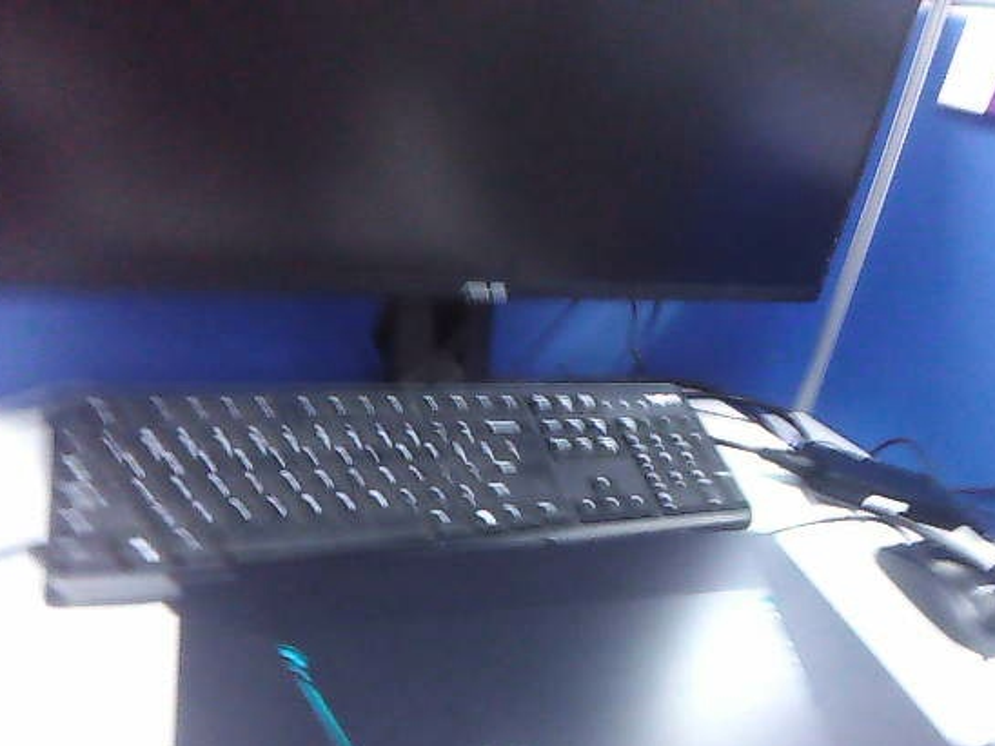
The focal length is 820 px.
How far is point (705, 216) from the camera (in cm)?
59.6
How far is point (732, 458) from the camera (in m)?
0.704
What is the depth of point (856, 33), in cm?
57.5
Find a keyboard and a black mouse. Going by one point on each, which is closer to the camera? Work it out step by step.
Keyboard: at (178, 489), depth ≈ 46.1 cm
Black mouse: at (961, 598), depth ≈ 52.6 cm
Depths: 46.1 < 52.6
Closer to the camera: keyboard
